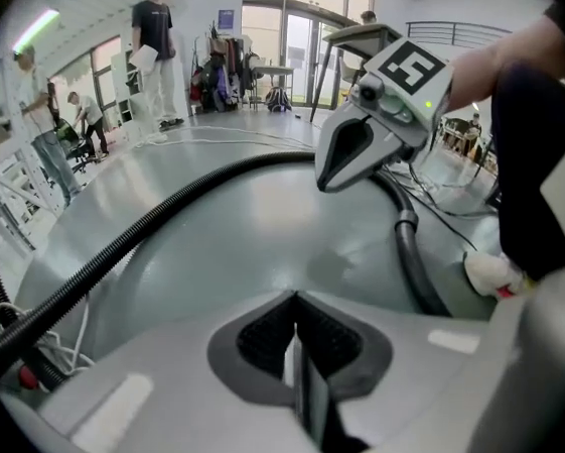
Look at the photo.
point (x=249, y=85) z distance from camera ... 239.6 centimetres.
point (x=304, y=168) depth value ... 48.1 centimetres.
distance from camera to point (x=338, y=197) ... 37.1 centimetres.
